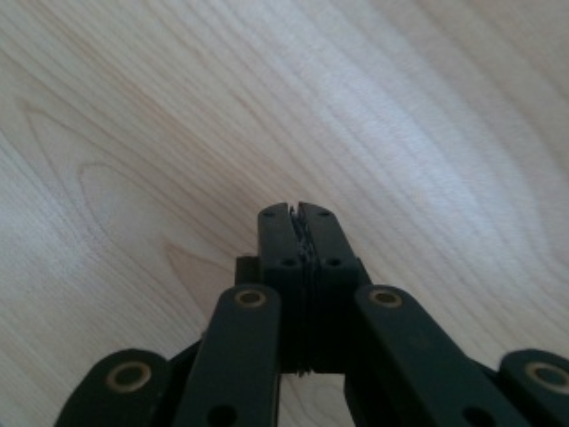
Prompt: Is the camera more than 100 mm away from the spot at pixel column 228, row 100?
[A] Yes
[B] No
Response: [A]

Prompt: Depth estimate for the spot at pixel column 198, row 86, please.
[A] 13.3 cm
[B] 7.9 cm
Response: [A]

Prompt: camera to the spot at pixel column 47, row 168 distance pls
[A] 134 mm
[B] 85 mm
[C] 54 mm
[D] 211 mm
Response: [A]

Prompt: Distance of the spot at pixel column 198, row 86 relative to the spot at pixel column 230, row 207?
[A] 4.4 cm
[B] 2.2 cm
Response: [A]

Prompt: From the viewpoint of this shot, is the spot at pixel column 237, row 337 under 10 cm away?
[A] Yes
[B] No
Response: [A]

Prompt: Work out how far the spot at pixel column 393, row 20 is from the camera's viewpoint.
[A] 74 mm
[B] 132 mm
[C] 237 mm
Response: [B]

